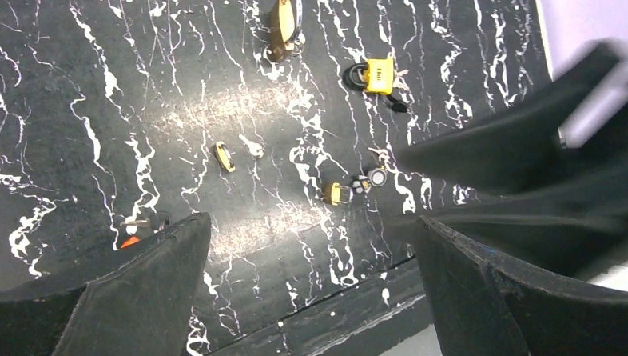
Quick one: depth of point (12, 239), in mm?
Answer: I'd estimate 356 millimetres.
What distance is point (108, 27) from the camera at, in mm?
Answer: The camera is 383 millimetres from point (108, 27).
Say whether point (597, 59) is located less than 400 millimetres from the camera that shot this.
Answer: Yes.
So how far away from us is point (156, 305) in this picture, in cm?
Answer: Its depth is about 10.0 centimetres.
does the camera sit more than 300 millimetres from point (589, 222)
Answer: No.
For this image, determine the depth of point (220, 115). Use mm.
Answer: It's about 430 millimetres away.
